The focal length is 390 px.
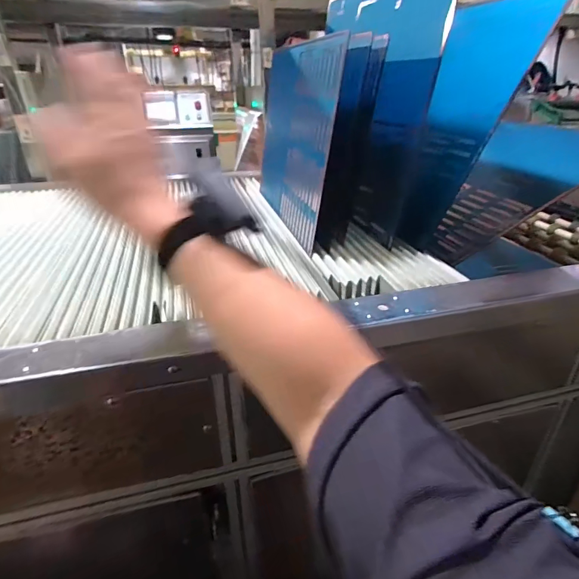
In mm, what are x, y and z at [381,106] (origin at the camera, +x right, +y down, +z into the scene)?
(148, -295, 629)

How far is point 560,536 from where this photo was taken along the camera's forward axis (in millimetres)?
184

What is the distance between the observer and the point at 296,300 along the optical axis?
298mm

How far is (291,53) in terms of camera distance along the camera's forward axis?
693 millimetres

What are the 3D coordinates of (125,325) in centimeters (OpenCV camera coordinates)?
(-18.3, 4.1, 44.4)

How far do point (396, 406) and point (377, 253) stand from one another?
1.271ft

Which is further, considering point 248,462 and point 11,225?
point 11,225

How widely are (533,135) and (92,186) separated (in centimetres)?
116.7

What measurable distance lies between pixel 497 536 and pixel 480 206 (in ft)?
2.17

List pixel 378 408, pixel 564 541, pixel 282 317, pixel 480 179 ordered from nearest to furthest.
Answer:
1. pixel 564 541
2. pixel 378 408
3. pixel 282 317
4. pixel 480 179

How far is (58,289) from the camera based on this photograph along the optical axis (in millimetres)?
505

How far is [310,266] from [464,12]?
483 mm

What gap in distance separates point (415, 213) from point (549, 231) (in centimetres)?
62.4

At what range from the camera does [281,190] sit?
775 mm

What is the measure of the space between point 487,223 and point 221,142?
6.792 feet

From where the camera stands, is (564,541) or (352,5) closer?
(564,541)

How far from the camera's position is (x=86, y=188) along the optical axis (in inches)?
12.84

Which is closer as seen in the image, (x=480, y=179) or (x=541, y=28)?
(x=541, y=28)

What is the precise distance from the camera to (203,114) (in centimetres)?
238.9

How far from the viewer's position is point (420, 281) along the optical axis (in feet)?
1.71

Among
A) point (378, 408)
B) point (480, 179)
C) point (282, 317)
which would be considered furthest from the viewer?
point (480, 179)

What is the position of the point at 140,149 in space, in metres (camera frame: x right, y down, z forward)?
(-0.126, -0.118, 0.335)

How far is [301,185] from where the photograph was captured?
663 mm
